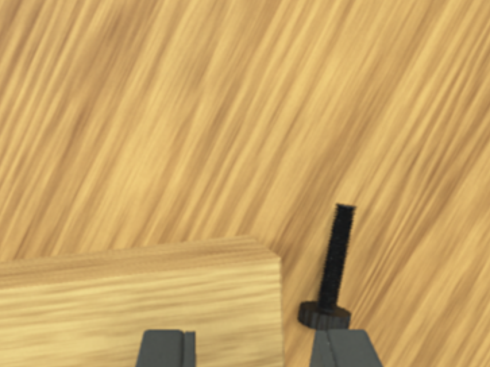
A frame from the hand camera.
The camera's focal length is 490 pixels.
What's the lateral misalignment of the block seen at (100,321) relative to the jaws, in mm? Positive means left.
47
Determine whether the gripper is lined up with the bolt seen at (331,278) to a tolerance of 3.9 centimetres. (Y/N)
N
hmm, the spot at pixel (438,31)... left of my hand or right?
right
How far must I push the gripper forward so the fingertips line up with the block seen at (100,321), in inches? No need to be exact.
2
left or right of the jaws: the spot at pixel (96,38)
left
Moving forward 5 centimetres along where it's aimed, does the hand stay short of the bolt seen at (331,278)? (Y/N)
Y
